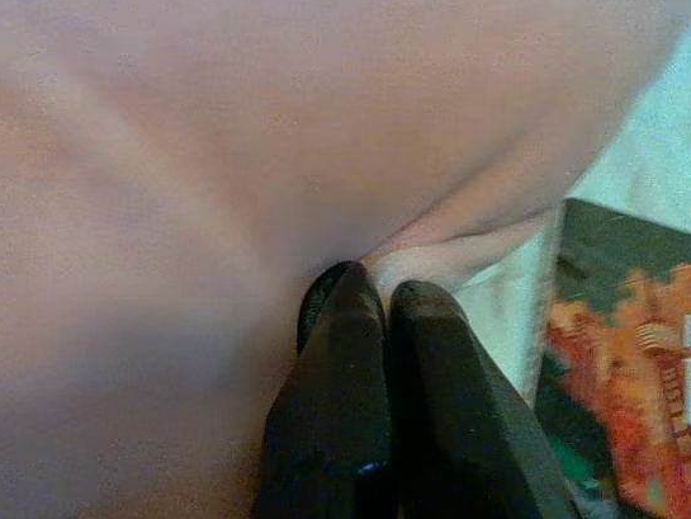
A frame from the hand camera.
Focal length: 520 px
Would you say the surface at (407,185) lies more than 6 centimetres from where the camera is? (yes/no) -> Yes
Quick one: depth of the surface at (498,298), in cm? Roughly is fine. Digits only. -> 19
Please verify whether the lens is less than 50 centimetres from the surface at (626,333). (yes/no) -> Yes
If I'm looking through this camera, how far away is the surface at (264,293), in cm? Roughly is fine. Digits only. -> 9
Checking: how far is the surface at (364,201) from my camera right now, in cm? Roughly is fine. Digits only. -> 10
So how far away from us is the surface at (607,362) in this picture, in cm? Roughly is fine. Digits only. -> 20
